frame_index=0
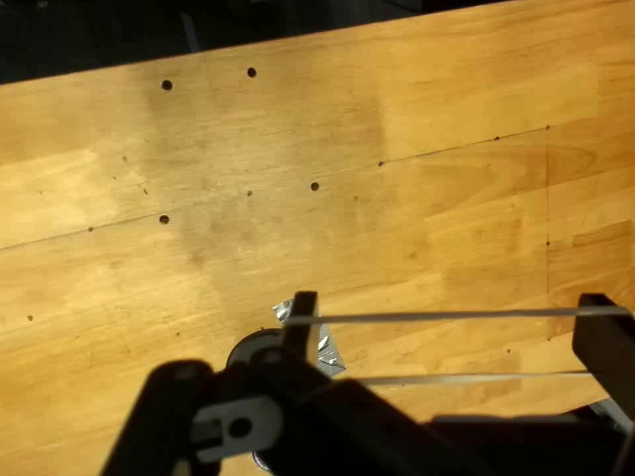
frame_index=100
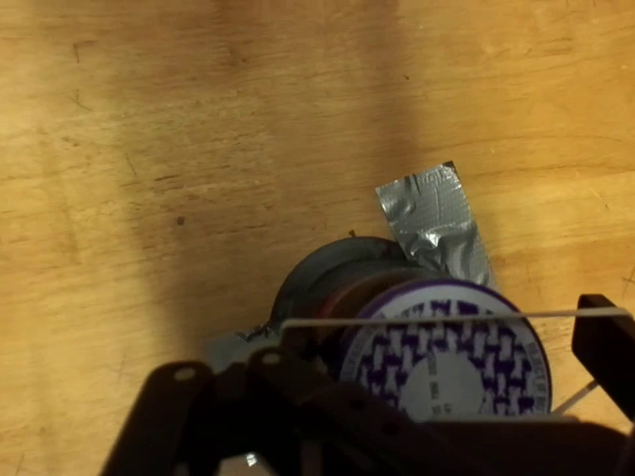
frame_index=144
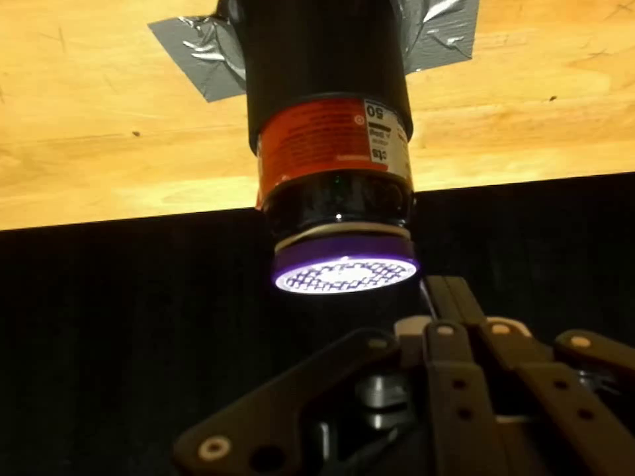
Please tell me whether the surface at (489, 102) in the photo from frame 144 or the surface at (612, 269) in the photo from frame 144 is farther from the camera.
surface at (612, 269) in the photo from frame 144
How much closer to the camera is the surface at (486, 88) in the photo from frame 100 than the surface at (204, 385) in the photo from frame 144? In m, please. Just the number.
0.381
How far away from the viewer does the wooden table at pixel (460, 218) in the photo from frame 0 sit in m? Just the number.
0.579
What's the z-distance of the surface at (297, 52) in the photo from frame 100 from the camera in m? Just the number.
0.271
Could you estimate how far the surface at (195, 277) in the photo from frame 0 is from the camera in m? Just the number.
0.537
